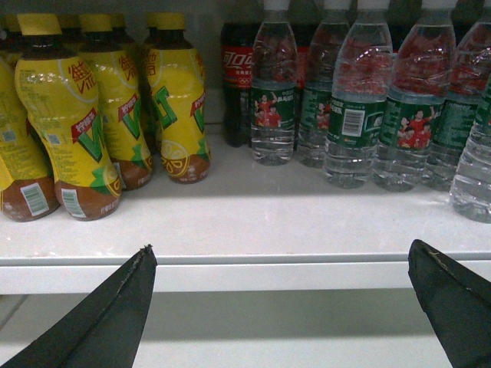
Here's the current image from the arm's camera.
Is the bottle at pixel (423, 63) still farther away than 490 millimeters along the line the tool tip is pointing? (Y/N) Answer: N
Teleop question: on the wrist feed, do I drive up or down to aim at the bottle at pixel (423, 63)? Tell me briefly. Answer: Head up to aim at the bottle at pixel (423, 63).
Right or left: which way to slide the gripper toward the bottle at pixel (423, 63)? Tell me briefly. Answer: It's right for the bottle at pixel (423, 63).
